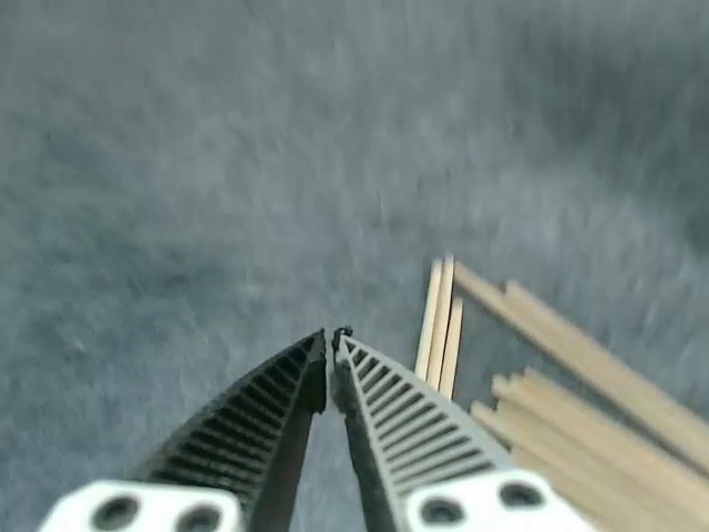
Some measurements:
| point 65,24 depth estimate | 31.4 centimeters |
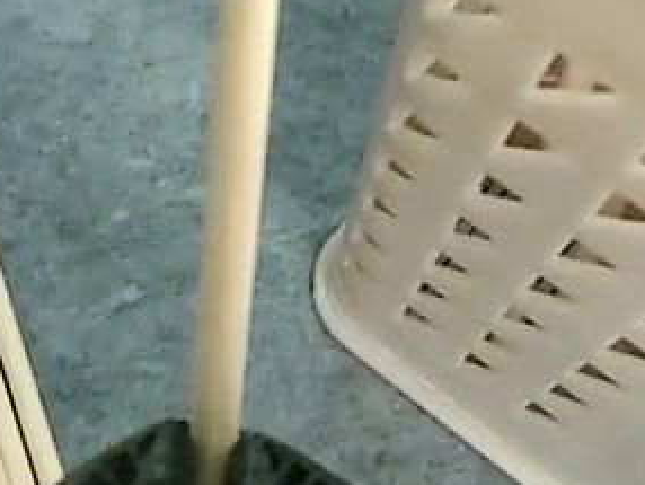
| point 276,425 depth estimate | 23.0 centimeters |
